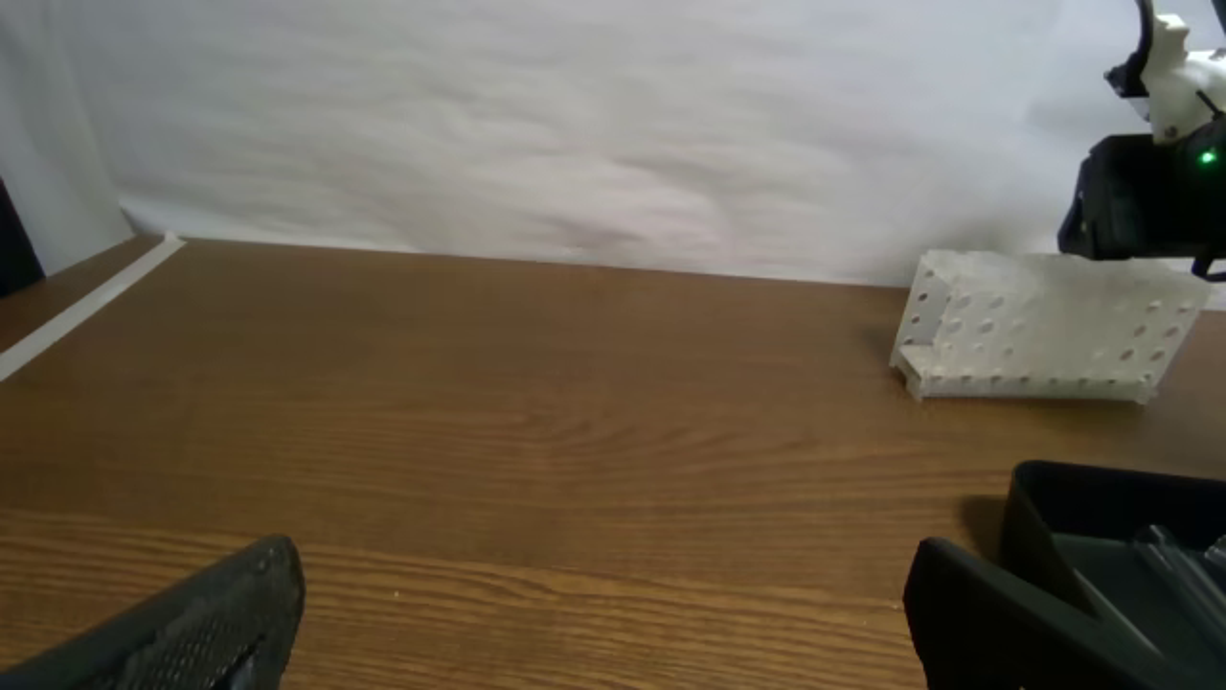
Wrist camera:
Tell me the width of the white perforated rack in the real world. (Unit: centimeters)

10.0 centimetres

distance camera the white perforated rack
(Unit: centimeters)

42.1 centimetres

